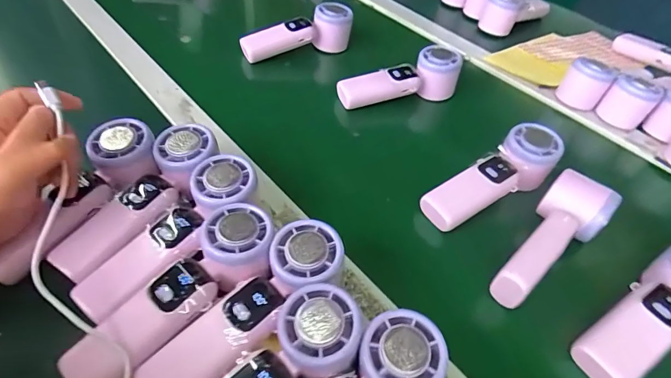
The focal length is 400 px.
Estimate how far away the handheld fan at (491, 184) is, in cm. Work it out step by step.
Endpoints: (434, 226), (556, 133)
True size ≈ 15.9 cm
Size in pixels = sqrt((556 - 434)^2 + (226 - 133)^2) = 153 px
Distance = focal length * true size / size in pixels = 400 * 15.9 / 153 = 41.6 cm
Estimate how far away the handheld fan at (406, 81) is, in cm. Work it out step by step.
Endpoints: (337, 82), (460, 70)
True size ≈ 16.7 cm
Size in pixels = sqrt((460 - 337)^2 + (82 - 70)^2) = 124 px
Distance = focal length * true size / size in pixels = 400 * 16.7 / 124 = 53.9 cm
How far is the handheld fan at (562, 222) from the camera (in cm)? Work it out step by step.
Endpoints: (594, 181), (510, 309)
True size ≈ 14.1 cm
Size in pixels = sqrt((594 - 510)^2 + (309 - 181)^2) = 153 px
Distance = focal length * true size / size in pixels = 400 * 14.1 / 153 = 36.9 cm
